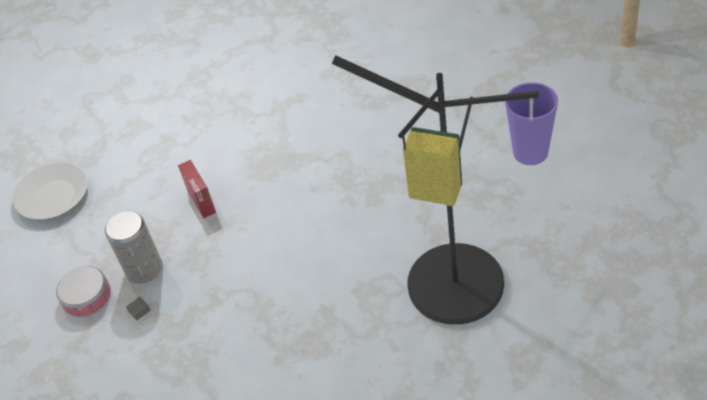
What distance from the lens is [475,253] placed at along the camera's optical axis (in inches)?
64.50

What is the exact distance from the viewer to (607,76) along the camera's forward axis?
188.5 centimetres

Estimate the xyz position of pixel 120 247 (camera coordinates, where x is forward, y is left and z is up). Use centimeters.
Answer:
(162.1, 37.7, -7.8)

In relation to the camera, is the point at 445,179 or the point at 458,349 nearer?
the point at 445,179

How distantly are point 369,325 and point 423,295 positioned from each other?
3.89 inches

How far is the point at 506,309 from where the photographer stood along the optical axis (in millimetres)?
1578

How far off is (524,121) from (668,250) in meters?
0.473

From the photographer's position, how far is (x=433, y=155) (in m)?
1.162

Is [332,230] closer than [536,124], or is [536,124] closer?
[536,124]

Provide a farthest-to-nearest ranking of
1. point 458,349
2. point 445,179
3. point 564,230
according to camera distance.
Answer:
point 564,230
point 458,349
point 445,179

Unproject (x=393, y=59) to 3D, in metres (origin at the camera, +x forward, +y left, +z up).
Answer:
(1.988, -0.079, 0.279)

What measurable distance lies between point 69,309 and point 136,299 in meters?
0.110

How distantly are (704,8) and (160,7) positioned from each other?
1136 millimetres

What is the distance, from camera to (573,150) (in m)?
1.776

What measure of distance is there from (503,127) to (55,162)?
2.760ft

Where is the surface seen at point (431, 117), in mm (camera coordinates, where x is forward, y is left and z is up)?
(1872, -146, 155)

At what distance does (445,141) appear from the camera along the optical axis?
1171mm

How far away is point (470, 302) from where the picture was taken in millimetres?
1578

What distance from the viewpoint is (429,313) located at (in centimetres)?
157.4

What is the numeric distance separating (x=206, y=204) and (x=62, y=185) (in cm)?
30.8

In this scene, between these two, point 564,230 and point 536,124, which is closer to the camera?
point 536,124

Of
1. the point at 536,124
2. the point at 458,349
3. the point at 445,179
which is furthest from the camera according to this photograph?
the point at 458,349

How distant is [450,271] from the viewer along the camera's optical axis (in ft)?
5.321
